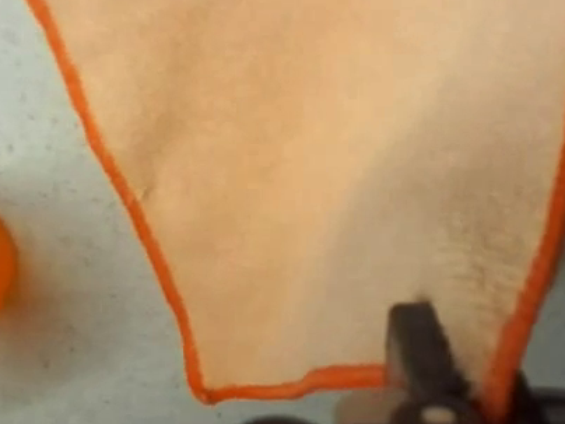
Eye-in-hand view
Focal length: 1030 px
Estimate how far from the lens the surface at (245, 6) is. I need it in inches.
Somewhere near 12.8 inches.
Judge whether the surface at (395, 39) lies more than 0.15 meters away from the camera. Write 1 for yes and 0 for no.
1
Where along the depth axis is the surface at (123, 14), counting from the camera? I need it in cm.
Depth: 33.4 centimeters.
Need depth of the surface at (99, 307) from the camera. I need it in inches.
15.5 inches from the camera.
